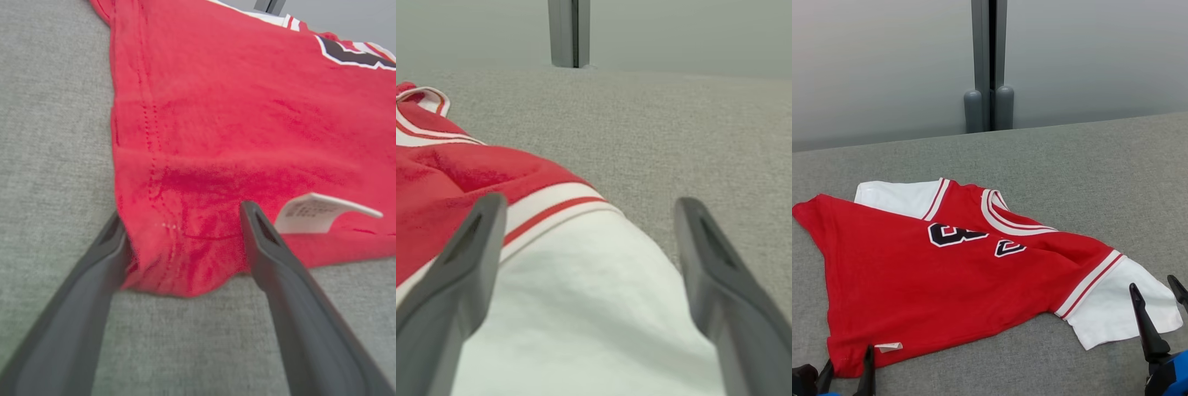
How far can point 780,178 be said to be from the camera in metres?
0.26

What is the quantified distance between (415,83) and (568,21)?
1.171 feet

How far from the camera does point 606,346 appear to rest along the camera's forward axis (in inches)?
6.81

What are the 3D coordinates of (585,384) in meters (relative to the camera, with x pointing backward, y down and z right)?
(-0.164, 0.071, -0.003)

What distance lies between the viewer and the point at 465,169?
7.87 inches

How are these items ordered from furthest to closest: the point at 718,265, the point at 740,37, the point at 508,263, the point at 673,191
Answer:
the point at 740,37
the point at 673,191
the point at 508,263
the point at 718,265

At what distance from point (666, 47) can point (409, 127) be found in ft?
1.65

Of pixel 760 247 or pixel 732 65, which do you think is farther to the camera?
pixel 732 65

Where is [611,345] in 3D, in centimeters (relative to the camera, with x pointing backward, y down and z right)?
(-17.3, 5.9, 0.7)

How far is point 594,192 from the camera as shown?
0.597 ft

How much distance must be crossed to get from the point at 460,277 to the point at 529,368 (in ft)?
0.33

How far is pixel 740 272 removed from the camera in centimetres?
8.3

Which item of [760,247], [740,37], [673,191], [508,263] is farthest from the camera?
[740,37]

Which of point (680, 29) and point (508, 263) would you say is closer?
point (508, 263)

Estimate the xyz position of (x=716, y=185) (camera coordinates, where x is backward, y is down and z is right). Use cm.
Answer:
(-25.4, -0.8, 7.3)

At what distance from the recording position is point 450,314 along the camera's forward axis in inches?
2.98

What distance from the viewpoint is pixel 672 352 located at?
16.5 centimetres

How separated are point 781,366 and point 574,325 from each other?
117mm

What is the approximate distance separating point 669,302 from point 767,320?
9.4 centimetres

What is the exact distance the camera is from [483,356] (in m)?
0.17

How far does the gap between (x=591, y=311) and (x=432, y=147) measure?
0.12 m

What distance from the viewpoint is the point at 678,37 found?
655 mm

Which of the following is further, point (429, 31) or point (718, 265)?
point (429, 31)
